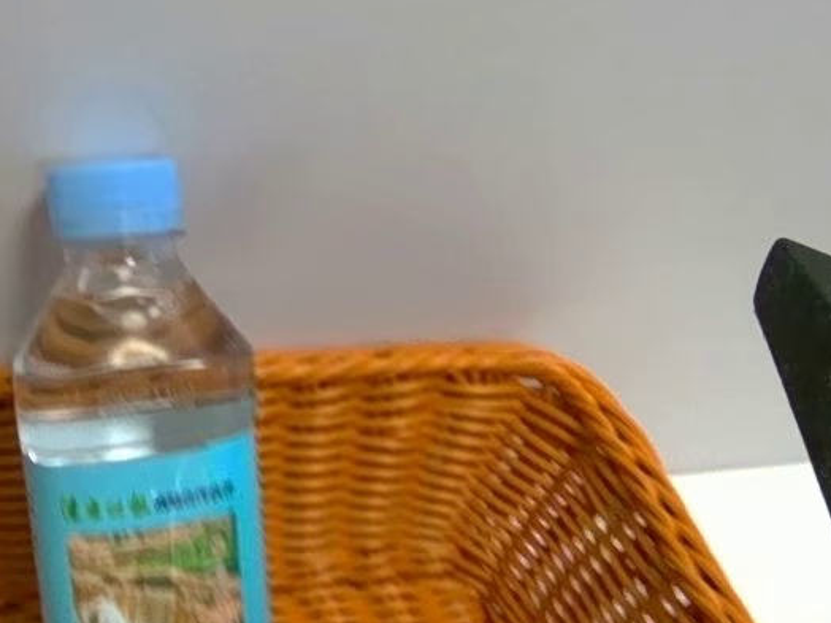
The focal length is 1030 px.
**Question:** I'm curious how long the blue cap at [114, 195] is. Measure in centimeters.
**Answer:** 3.3 centimeters

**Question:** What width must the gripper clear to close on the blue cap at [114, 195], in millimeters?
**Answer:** 20 millimeters

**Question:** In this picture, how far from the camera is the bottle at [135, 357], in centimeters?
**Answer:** 24.4 centimeters

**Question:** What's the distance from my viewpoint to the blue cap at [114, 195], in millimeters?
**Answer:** 254 millimeters

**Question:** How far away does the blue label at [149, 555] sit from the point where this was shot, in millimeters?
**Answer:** 246 millimeters

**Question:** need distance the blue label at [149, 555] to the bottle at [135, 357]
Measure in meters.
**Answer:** 0.048 meters

